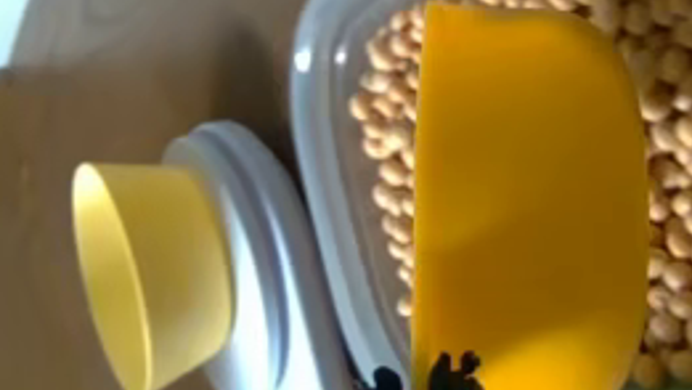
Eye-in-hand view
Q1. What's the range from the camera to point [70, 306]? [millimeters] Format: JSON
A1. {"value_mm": 1063}

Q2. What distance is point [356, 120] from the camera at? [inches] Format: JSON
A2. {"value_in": 9.1}

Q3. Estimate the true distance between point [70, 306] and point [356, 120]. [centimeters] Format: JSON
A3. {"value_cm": 90.9}

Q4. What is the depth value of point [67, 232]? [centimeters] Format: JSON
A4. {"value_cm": 98.9}

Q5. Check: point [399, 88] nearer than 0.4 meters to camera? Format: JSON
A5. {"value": true}

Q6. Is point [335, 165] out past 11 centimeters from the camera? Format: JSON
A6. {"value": true}

